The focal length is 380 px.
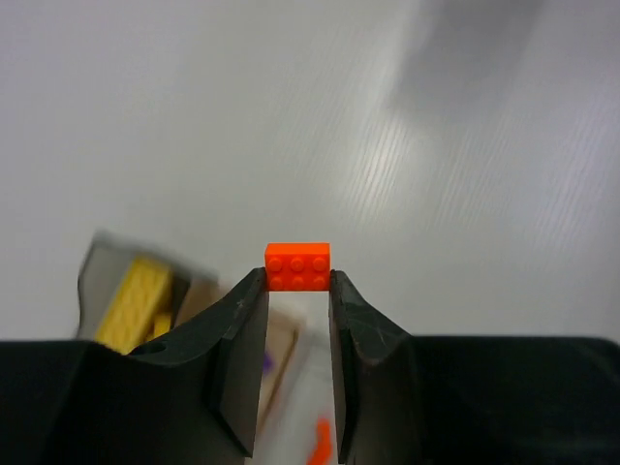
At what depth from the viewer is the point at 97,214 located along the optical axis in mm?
337

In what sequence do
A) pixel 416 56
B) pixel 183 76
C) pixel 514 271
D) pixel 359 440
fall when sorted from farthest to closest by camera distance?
pixel 183 76, pixel 416 56, pixel 514 271, pixel 359 440

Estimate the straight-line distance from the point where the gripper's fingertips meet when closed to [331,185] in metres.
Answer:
0.175

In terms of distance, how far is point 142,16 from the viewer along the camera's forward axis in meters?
0.348

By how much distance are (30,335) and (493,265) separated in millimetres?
401

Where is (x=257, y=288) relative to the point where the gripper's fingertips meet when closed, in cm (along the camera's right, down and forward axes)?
(-1.2, 0.0, -2.7)

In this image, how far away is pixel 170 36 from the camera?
34.3 centimetres

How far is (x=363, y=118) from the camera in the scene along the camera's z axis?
1.031 ft

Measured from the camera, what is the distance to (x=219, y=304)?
0.106 meters

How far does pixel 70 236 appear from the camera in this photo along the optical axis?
33.8 centimetres

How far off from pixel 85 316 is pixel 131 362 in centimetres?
29.0

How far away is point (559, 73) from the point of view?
0.298 meters

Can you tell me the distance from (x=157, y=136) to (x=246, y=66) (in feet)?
0.329

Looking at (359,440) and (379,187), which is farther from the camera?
(379,187)

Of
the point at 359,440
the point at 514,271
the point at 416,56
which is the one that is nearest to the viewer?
the point at 359,440

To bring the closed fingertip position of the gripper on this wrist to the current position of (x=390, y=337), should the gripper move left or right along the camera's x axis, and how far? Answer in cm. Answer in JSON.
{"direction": "right", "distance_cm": 2.3}

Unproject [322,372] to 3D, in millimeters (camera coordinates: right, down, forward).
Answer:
(8, 107, 301)

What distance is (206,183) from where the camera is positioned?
32.6 centimetres

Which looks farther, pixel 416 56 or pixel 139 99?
pixel 139 99

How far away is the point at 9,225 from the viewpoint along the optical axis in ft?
1.138

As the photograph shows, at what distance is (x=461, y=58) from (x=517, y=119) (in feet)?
0.222

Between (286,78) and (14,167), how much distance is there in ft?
0.881

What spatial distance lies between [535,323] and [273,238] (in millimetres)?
213

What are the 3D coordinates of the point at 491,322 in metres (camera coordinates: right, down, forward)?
(0.137, 0.065, 0.289)

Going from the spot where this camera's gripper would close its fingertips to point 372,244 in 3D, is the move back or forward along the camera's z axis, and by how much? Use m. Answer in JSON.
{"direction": "forward", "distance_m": 0.155}

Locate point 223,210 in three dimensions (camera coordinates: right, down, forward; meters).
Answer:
(-0.076, -0.023, 0.323)

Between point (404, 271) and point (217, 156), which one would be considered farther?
point (217, 156)
